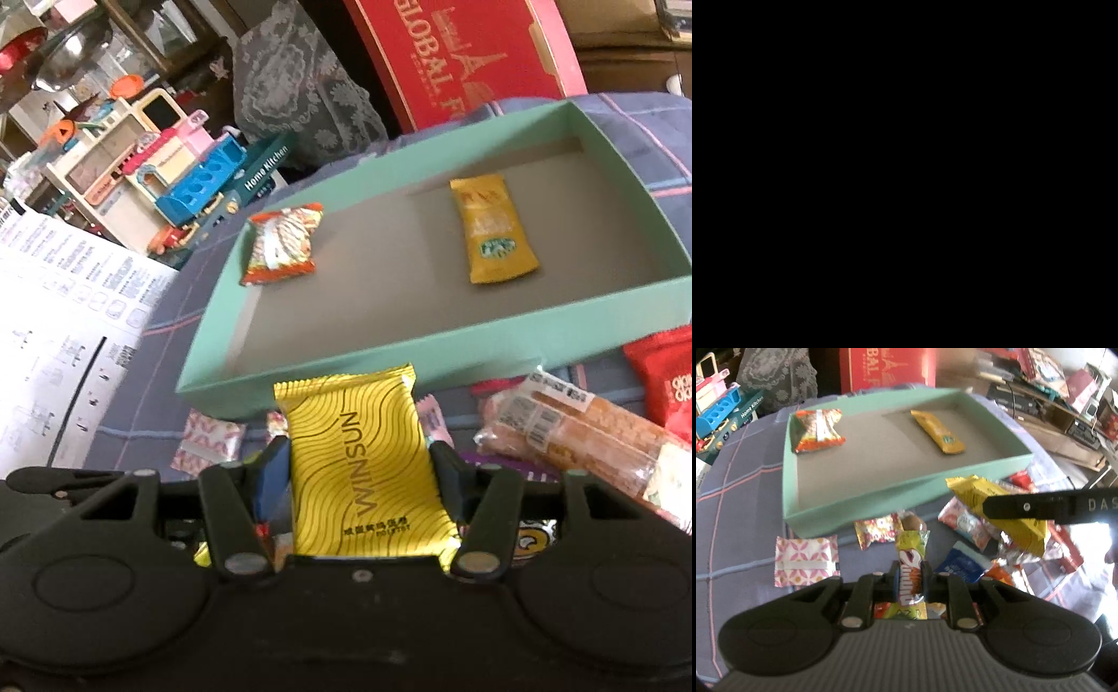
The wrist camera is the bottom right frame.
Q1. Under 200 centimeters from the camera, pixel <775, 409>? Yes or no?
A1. yes

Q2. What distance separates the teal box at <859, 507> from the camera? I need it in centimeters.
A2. 21

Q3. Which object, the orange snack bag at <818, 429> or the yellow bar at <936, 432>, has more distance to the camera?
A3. yellow bar

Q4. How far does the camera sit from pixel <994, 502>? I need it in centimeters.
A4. 15

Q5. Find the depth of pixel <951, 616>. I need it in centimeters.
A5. 6

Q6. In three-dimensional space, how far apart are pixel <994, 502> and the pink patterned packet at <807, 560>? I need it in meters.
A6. 0.20

